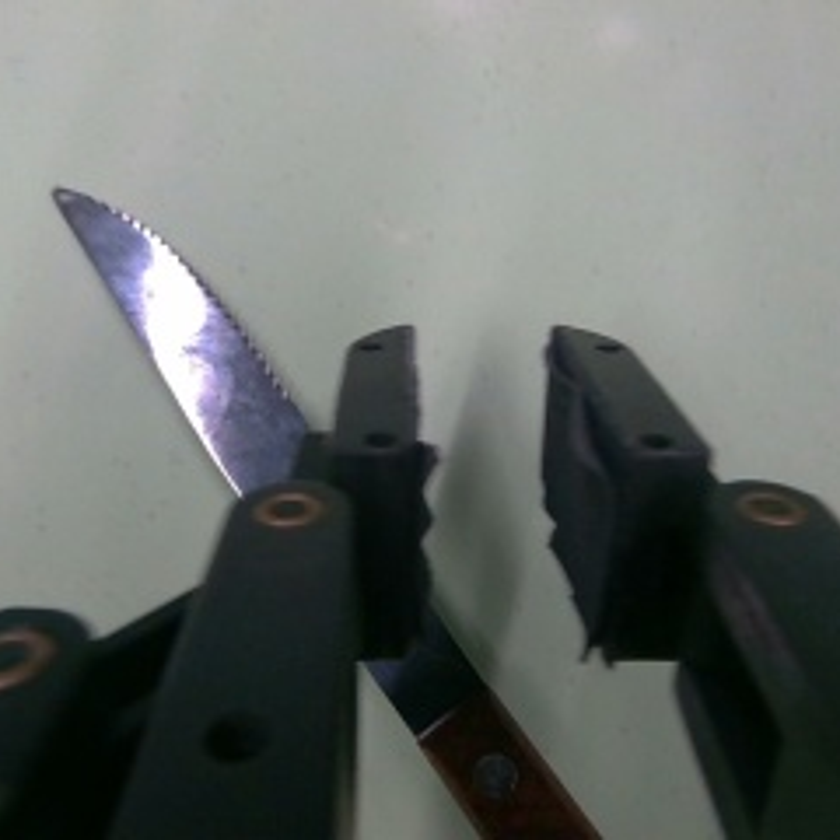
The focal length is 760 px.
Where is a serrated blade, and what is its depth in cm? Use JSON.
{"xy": [225, 390], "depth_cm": 12.7}
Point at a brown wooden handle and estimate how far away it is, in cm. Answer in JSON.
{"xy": [505, 785], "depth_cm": 10.4}
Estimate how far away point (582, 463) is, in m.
0.089
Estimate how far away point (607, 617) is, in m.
0.084
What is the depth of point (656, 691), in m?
0.119
